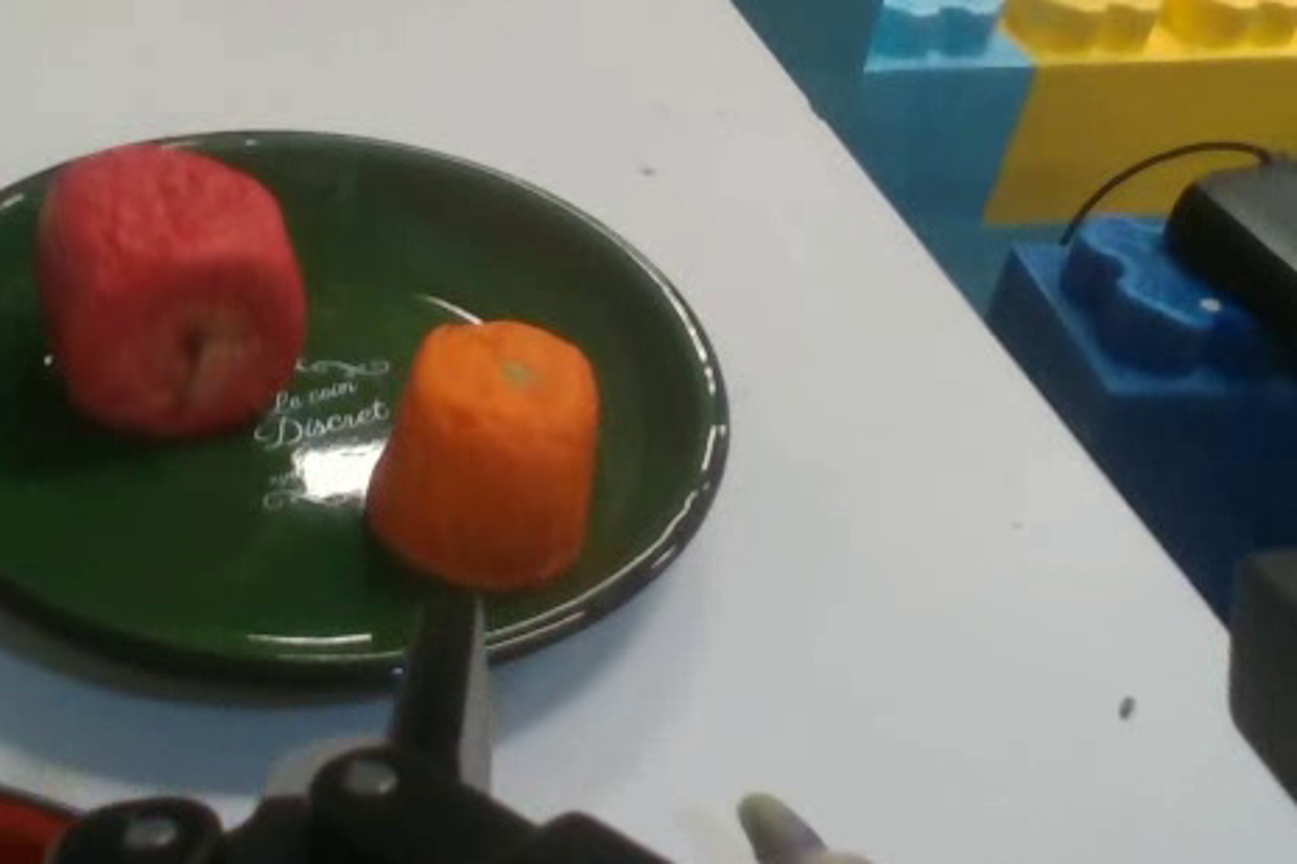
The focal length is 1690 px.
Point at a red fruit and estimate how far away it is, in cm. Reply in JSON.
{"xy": [174, 300], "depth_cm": 42.9}
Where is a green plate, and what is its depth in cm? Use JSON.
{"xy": [205, 557], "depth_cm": 42.7}
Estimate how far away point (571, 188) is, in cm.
60.4
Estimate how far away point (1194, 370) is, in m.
1.007
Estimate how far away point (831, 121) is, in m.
1.285
